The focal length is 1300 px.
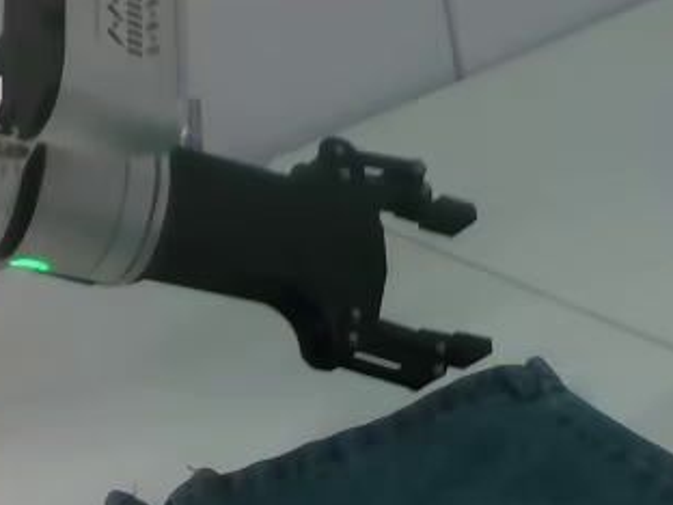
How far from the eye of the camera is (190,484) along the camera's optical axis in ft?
1.87

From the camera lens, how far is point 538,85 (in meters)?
1.00

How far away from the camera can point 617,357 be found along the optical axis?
611mm

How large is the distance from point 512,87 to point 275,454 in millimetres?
495

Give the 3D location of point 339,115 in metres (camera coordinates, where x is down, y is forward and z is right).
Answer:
(-0.104, 1.004, 0.003)

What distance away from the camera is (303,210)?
1.485ft

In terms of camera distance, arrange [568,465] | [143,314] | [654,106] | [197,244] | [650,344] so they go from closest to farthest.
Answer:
1. [197,244]
2. [568,465]
3. [650,344]
4. [143,314]
5. [654,106]

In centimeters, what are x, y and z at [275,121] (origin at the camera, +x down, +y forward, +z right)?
(-9.6, 97.8, -4.5)

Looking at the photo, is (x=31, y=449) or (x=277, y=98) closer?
(x=31, y=449)

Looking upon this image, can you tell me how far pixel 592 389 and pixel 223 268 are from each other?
0.22 meters

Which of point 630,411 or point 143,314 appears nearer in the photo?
point 630,411

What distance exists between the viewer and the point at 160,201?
422 millimetres

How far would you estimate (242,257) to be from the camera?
442mm

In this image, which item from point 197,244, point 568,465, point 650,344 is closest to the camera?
point 197,244

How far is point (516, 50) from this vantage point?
3.508ft

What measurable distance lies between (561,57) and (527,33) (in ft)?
0.12

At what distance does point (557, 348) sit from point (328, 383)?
115 millimetres

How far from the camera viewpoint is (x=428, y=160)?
2.977ft

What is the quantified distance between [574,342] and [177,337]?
0.23 meters

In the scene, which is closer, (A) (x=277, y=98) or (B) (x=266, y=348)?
(B) (x=266, y=348)

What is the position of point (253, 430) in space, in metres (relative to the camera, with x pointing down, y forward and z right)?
(0.085, 0.626, -0.040)

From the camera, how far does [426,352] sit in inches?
19.34

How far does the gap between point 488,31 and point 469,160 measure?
0.20 m
